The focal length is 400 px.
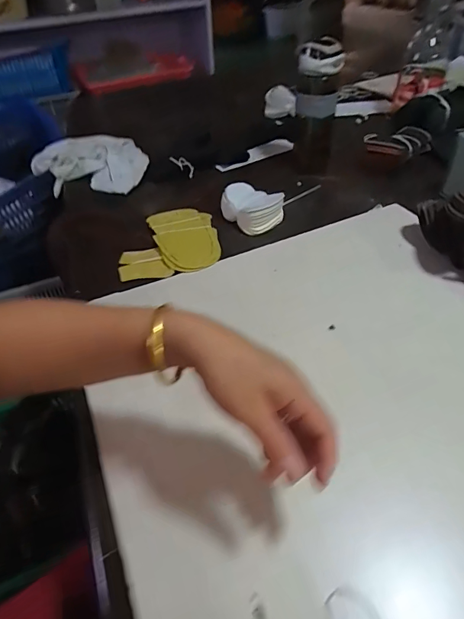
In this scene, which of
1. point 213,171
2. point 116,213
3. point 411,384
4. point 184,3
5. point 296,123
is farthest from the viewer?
point 184,3

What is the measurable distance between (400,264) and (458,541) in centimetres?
35.4

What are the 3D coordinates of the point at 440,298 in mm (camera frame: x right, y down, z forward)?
(274, -14, 525)

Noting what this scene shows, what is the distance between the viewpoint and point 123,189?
0.82 metres

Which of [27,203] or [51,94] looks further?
[51,94]

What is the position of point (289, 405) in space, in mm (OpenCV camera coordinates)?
(41, 68, 283)

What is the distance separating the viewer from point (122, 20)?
176.6 centimetres

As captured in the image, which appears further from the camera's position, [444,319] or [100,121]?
[100,121]

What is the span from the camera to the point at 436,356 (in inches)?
18.30

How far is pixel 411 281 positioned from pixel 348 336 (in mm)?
133

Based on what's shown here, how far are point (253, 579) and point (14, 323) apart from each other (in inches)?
10.97

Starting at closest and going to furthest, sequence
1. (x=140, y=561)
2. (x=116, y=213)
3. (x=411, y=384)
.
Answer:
(x=140, y=561) < (x=411, y=384) < (x=116, y=213)

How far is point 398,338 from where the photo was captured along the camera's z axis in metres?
0.49

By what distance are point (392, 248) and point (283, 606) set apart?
48.8cm

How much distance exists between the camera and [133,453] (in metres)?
0.40

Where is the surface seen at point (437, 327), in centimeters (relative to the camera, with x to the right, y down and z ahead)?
(25.0, 2.2, 48.8)

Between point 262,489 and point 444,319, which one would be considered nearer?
point 262,489

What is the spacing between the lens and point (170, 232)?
0.68 metres

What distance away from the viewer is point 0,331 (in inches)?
12.08

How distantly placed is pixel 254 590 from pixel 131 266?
468 mm

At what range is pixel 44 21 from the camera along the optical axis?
5.355 feet

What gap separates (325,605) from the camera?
0.31 meters

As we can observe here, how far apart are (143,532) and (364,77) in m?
1.44
